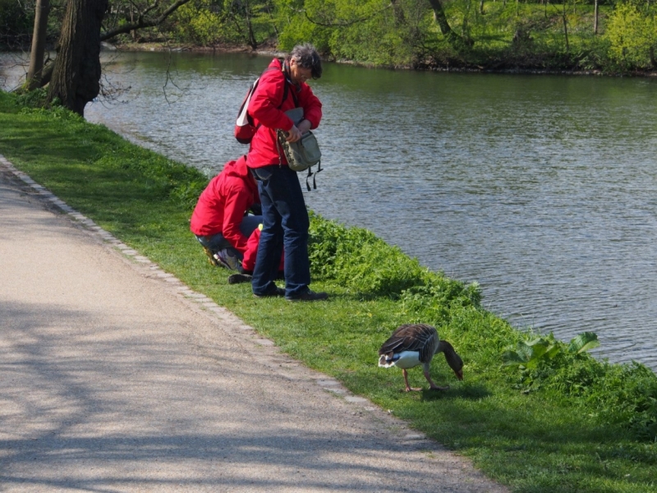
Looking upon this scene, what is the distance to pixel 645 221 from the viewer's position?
3209 cm

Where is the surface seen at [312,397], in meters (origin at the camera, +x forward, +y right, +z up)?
(10.70, -0.10, -0.90)

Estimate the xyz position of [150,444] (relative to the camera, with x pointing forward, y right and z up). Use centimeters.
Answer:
(902, -89, -99)

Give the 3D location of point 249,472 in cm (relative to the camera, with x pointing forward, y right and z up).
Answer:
(848, -37, -106)

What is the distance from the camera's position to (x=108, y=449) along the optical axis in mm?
8828

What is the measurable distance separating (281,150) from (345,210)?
1922 centimetres

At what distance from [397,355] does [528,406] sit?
1.22 meters

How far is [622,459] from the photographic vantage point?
31.4 ft

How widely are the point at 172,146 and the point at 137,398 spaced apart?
3703cm

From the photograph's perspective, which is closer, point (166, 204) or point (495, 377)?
point (495, 377)

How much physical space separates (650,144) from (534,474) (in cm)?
4178

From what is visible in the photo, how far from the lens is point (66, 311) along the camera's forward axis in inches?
532

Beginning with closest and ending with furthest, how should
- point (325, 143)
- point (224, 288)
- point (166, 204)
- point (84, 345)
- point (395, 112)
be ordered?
point (84, 345)
point (224, 288)
point (166, 204)
point (325, 143)
point (395, 112)

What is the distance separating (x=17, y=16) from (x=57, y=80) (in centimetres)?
2499

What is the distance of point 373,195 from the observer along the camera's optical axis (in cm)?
3569

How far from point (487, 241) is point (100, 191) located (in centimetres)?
780

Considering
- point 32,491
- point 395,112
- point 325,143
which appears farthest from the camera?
point 395,112

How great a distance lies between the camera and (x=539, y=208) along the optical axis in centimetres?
3409

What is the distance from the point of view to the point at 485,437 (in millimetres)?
9703

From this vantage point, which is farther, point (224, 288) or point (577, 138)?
point (577, 138)

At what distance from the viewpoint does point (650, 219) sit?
32312mm

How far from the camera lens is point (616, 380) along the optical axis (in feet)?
41.2

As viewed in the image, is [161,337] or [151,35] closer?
[161,337]
